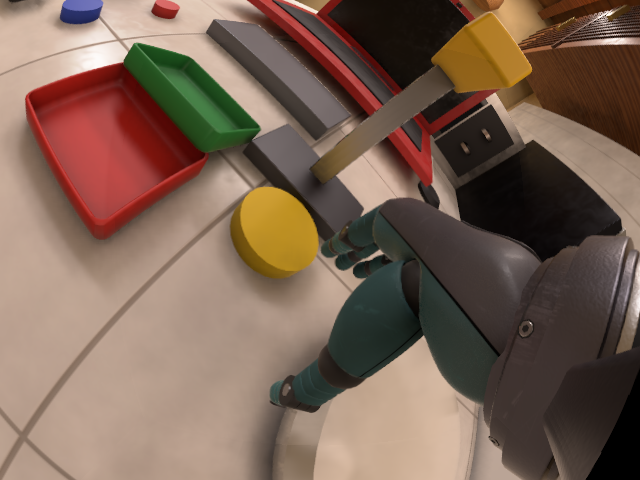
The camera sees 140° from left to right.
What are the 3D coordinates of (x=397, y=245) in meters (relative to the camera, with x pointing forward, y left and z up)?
(0.097, -0.030, -0.002)

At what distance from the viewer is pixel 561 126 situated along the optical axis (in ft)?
3.02

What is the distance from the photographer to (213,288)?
0.630 feet

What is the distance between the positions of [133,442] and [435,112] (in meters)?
1.19

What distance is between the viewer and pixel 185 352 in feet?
0.51

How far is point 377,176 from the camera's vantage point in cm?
50.9

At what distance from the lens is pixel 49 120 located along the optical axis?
0.12 m

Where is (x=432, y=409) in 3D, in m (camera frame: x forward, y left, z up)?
(0.215, -0.117, -0.176)

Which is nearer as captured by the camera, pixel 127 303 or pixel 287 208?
pixel 127 303

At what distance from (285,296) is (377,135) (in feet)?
0.62

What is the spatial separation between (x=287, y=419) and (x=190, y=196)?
202 mm

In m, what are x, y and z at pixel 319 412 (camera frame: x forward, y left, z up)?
(0.155, 0.000, -0.120)

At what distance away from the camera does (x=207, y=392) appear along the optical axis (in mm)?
151

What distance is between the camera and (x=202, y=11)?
36.2cm

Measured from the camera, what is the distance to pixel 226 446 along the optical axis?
0.14 m

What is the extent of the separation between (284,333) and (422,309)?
0.564 feet

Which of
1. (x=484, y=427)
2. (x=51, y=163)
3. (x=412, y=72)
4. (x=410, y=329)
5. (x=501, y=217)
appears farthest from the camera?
(x=412, y=72)

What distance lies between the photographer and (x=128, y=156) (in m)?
0.17

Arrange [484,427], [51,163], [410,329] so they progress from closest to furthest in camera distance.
1. [410,329]
2. [51,163]
3. [484,427]

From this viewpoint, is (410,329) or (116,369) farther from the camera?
(116,369)

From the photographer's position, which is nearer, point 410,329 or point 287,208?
point 410,329

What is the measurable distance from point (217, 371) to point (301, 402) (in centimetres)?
8.9

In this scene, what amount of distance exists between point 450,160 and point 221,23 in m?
1.08
